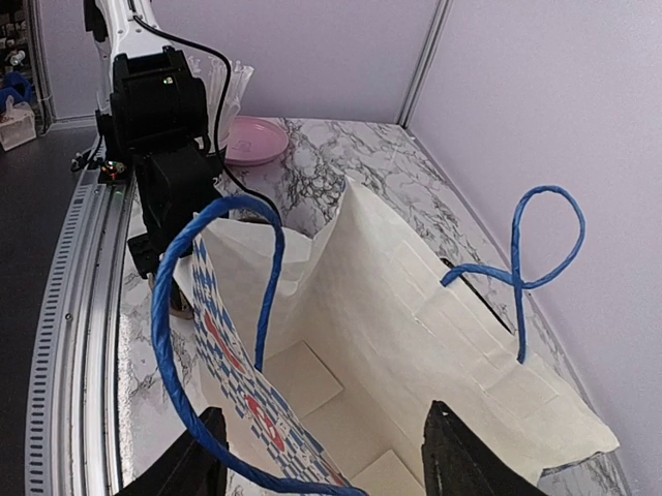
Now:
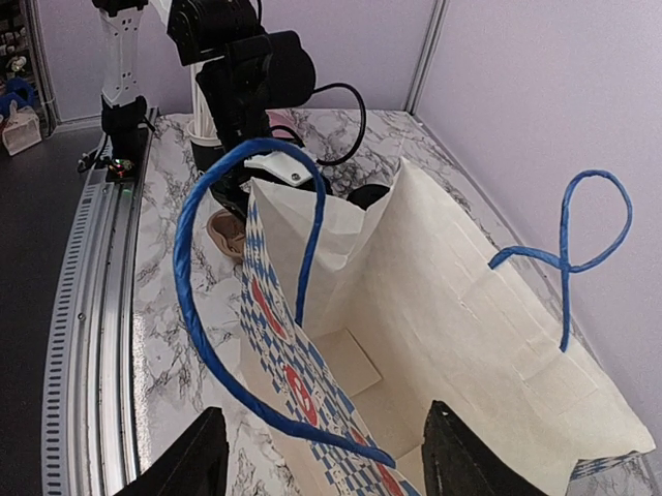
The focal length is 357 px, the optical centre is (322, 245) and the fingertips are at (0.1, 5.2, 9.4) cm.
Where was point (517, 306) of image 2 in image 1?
[472, 321]
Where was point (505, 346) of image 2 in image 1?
[462, 359]
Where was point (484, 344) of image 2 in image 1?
[441, 357]
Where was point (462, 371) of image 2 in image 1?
[423, 382]
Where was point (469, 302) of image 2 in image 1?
[423, 318]
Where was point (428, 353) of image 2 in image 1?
[387, 366]
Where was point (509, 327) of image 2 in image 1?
[465, 341]
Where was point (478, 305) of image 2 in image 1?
[432, 321]
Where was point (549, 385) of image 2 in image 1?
[510, 394]
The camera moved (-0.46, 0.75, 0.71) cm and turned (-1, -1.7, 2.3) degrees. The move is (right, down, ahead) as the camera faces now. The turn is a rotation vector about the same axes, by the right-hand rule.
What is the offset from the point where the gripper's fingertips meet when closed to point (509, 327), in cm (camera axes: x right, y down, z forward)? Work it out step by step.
Match in image 1: (465, 341)
Lens distortion: too large to triangulate
Estimated depth ≈ 20.6 cm
Right of the camera ≈ 12.1 cm
Down from the camera ≈ 5.3 cm
Offset = (right, down, depth) − fingertips = (12.1, 5.3, 20.6) − (0.1, 5.2, 9.4) = (12.0, 0.1, 11.2) cm
Is that point where the fingertips would close? no
